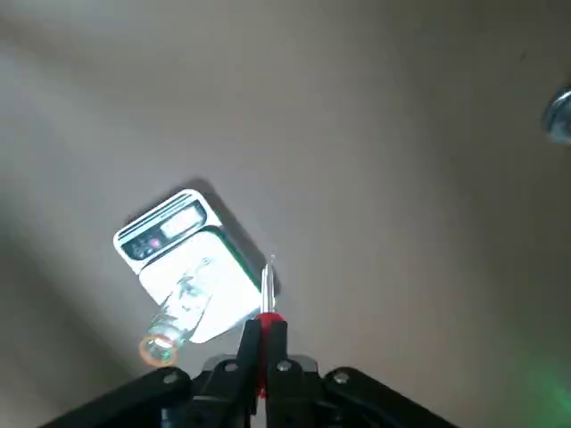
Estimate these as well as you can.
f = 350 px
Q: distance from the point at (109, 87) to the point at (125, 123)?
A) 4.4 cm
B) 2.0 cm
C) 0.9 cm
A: A
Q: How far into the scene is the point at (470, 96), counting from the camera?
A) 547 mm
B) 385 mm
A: B
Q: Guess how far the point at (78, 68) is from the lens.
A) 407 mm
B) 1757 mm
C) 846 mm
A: A
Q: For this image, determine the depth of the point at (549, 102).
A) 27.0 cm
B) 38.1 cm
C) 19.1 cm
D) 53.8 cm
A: B
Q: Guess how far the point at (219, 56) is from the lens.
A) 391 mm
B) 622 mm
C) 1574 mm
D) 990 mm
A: A
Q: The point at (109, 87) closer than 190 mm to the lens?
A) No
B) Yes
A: A
